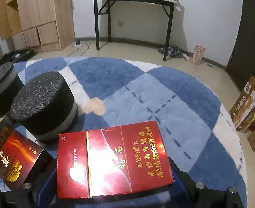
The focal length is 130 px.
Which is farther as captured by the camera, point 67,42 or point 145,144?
point 67,42

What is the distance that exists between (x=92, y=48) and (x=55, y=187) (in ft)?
5.978

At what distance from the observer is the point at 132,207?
0.283 feet

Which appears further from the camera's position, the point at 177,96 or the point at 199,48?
the point at 199,48

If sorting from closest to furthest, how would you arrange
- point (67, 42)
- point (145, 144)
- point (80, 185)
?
point (80, 185) → point (145, 144) → point (67, 42)

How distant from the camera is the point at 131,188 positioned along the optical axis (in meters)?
0.079

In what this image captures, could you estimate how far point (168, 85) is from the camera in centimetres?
20.2

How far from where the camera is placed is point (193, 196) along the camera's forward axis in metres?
0.058

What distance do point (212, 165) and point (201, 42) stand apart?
2069 millimetres

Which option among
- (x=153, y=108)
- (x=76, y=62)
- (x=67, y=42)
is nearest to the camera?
(x=153, y=108)

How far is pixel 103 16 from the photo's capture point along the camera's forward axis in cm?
161.8

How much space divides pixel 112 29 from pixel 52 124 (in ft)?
6.656

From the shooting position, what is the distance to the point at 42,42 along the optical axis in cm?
153.4

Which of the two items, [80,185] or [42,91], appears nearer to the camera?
[80,185]

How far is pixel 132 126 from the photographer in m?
0.114

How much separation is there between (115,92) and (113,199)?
0.444ft

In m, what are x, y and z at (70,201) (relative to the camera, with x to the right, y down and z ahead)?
(-0.049, 0.086, 0.085)

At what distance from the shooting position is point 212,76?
1463 mm

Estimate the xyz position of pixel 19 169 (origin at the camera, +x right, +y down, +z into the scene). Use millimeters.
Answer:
(-99, 58, 77)

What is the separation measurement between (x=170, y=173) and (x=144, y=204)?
0.038m

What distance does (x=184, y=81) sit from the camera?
0.707 ft

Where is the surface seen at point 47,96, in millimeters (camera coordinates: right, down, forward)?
(-75, -9, 106)

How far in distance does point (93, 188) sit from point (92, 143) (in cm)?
3.8
